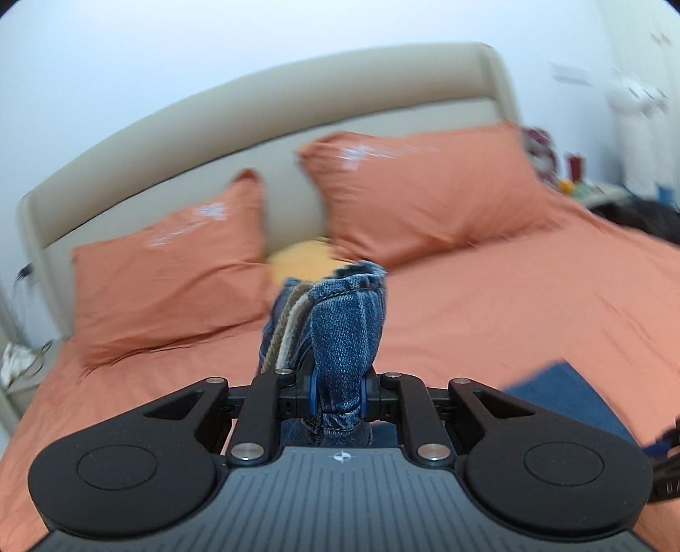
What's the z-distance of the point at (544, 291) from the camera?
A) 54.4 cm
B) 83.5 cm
A

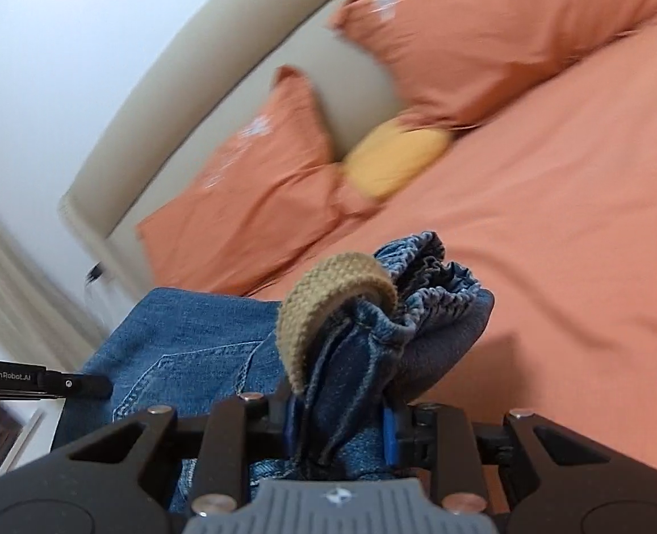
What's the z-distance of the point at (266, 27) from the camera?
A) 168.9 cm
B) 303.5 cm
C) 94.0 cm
C

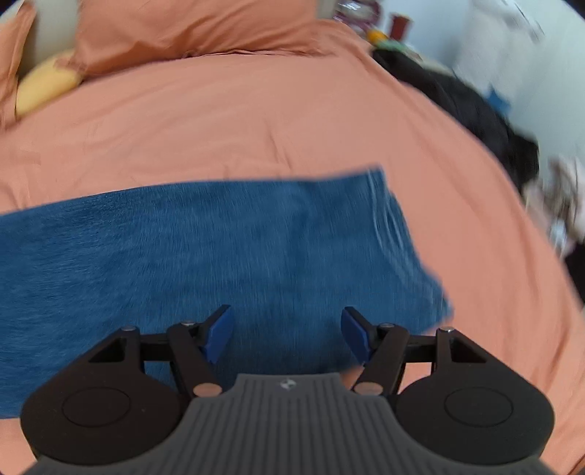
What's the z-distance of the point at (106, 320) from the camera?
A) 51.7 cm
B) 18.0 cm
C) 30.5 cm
B

